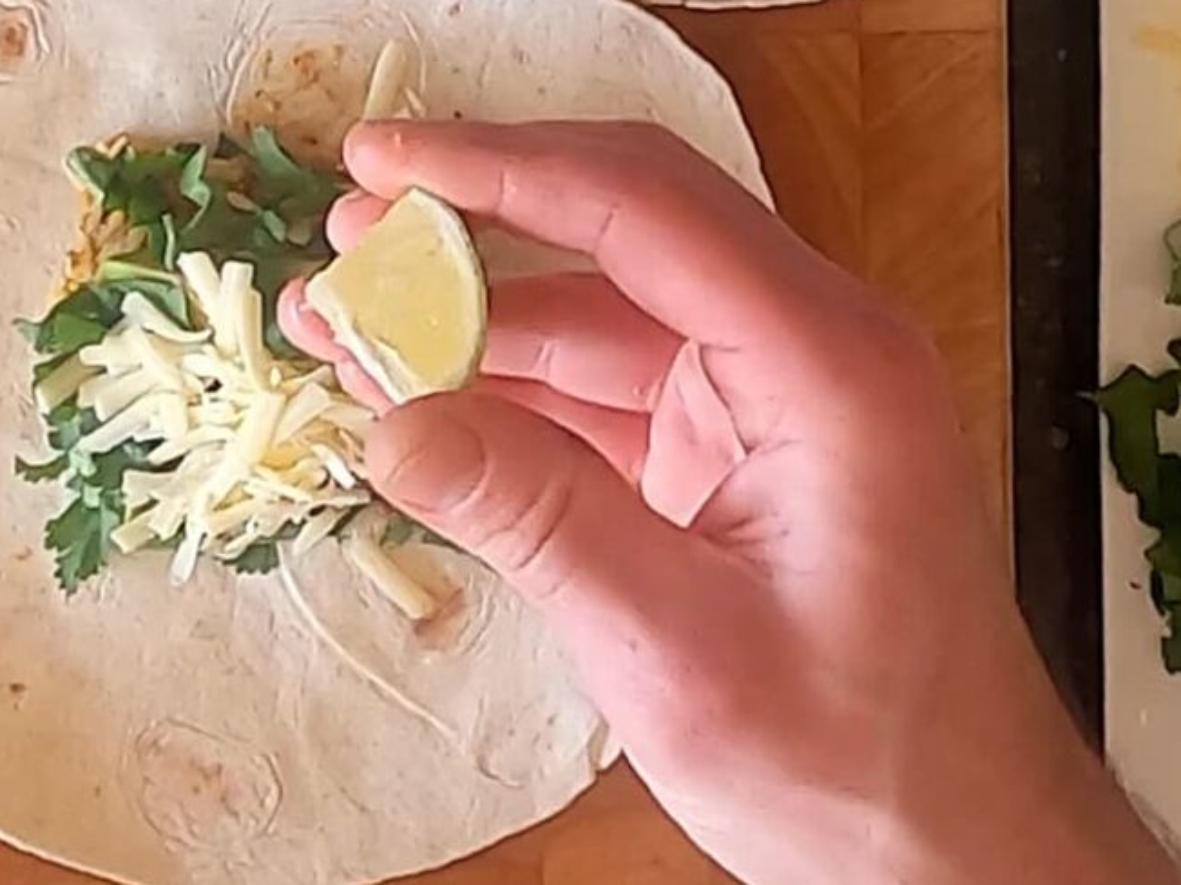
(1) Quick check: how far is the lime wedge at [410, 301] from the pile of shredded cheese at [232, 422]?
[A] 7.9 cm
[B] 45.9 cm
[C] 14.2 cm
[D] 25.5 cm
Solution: A
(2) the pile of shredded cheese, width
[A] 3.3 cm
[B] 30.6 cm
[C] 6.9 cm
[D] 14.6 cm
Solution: C
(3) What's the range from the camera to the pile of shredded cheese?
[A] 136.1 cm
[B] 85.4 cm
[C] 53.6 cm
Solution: B
